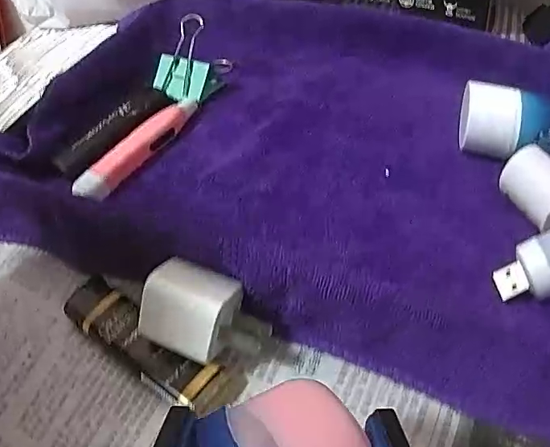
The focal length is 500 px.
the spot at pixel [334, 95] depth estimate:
285 mm.
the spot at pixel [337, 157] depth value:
245 mm.
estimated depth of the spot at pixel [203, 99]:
290 mm.
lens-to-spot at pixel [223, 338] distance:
165 mm.
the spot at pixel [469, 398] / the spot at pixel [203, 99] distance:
222 mm.
